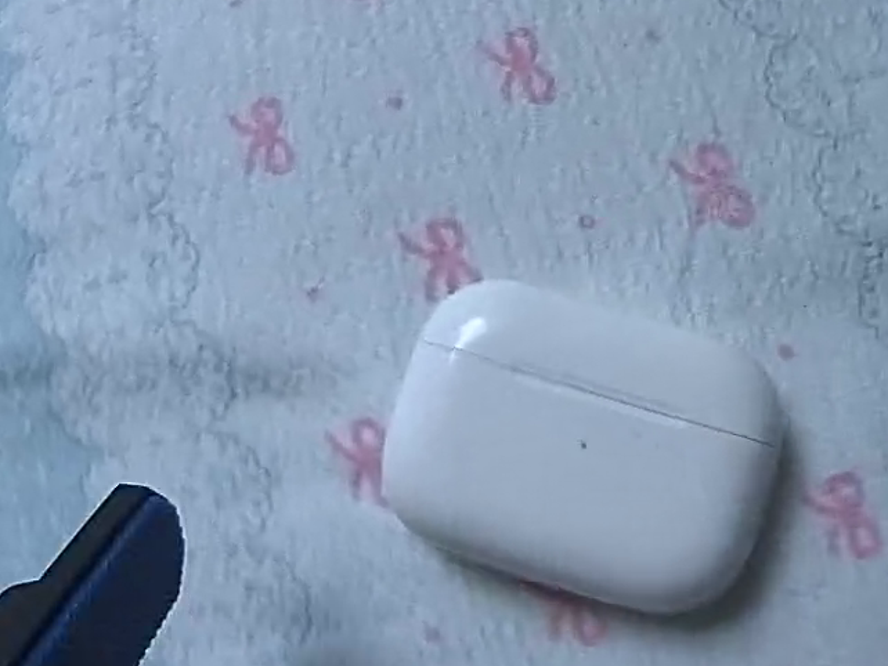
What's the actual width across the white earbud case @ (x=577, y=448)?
5.7 cm

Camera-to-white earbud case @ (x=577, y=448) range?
12.2 cm

